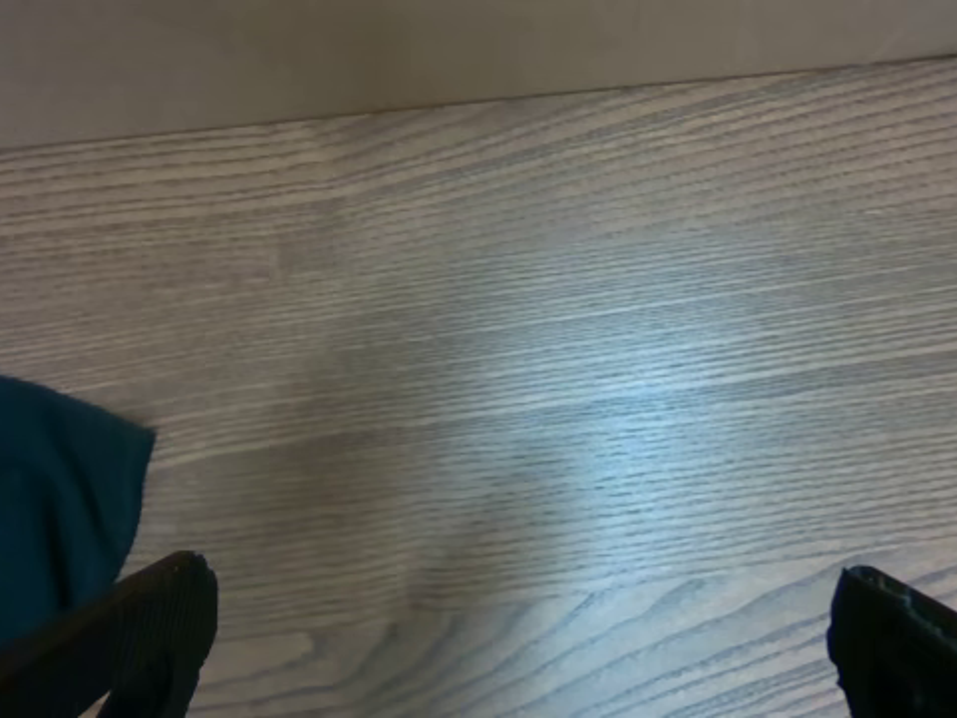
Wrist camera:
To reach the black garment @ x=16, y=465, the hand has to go left.
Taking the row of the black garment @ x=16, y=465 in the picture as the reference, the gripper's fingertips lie below it.
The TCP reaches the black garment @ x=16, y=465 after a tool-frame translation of 23.2 cm to the left, 10.0 cm down and 17.0 cm forward.
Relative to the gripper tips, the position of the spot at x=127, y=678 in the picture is lower.
